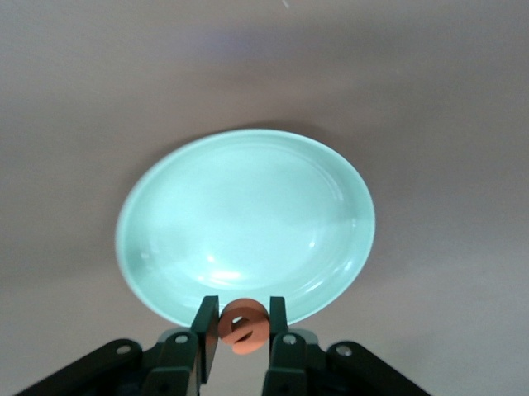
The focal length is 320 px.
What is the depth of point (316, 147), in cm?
21.3
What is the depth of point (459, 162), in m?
0.264
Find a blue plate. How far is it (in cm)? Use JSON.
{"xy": [258, 214], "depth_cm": 25.9}
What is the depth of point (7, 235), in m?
0.241
